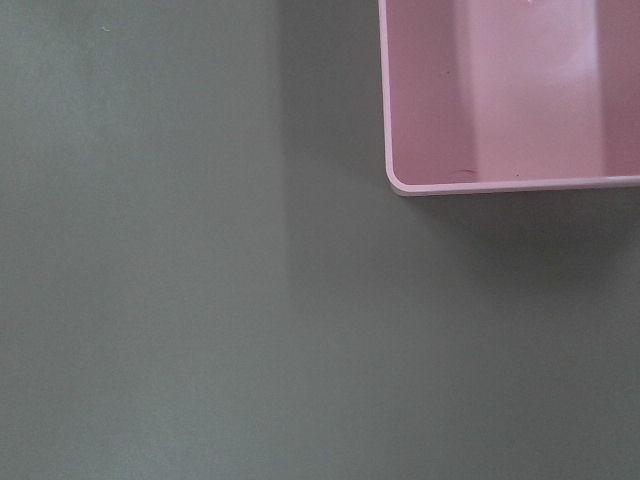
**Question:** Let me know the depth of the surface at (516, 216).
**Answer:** 366 mm.

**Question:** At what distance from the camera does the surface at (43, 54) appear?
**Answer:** 404 mm.

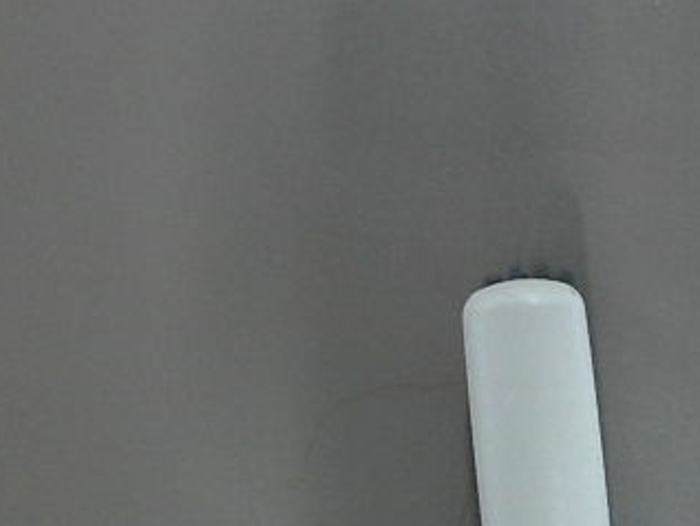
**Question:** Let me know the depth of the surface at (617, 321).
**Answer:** 353 mm.

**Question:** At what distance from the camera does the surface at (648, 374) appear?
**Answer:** 352 mm.

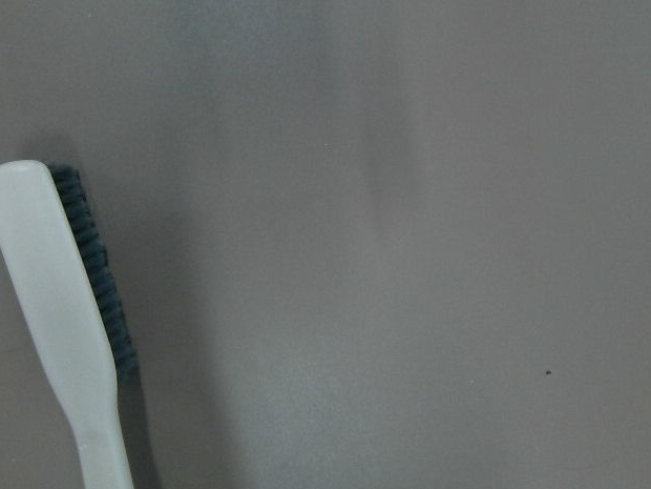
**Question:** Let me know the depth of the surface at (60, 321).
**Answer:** 273 mm.

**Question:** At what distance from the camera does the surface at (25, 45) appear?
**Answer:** 312 mm.

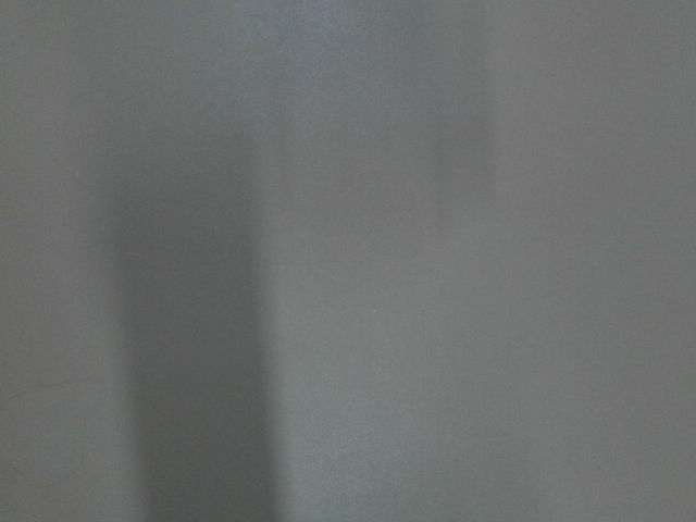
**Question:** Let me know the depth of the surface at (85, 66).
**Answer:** 324 mm.

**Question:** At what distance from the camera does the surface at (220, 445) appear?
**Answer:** 340 mm.

